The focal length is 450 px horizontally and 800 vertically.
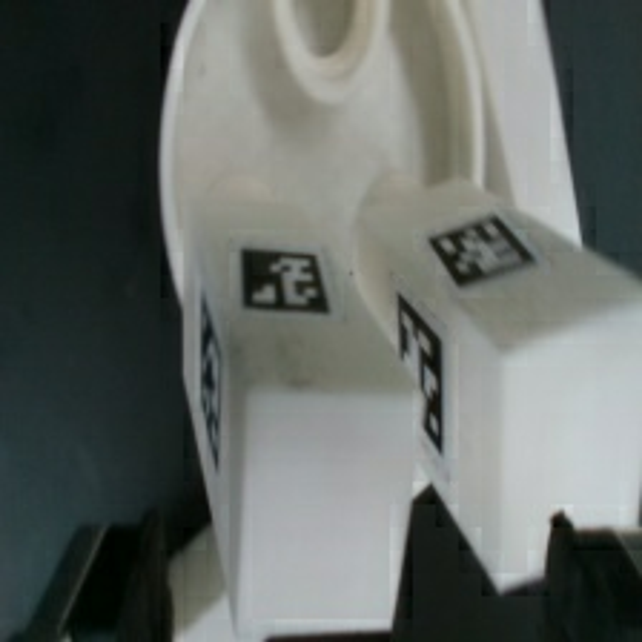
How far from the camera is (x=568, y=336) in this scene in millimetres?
94

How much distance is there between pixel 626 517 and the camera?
10.7cm

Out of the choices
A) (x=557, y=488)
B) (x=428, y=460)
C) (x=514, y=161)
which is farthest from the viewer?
(x=514, y=161)

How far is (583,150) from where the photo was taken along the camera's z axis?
188 millimetres

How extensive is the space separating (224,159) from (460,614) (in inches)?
7.03

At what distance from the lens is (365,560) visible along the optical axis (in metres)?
0.096

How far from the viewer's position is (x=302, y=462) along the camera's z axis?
0.087 metres

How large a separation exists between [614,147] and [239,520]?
0.183 metres

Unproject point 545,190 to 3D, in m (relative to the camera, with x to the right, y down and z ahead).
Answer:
(0.075, -0.024, 0.155)

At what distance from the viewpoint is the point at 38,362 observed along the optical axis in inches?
6.62

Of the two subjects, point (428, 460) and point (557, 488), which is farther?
point (428, 460)

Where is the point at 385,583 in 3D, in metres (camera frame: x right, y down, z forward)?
(0.013, 0.033, 0.099)

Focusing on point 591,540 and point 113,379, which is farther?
point 113,379

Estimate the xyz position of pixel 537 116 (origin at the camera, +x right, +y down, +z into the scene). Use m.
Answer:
(0.069, -0.037, 0.148)

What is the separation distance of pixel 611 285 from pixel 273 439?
3.00 inches

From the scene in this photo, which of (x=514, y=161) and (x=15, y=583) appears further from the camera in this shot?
(x=15, y=583)

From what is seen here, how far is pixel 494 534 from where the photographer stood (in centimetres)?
10.4

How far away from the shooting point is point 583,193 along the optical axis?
0.633ft

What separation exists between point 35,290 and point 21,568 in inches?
2.84

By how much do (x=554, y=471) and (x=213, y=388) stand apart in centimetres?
7.9

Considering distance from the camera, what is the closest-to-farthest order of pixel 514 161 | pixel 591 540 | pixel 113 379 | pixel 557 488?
pixel 591 540, pixel 557 488, pixel 514 161, pixel 113 379

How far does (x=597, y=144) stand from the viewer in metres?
0.189

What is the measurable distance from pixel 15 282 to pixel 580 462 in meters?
0.178
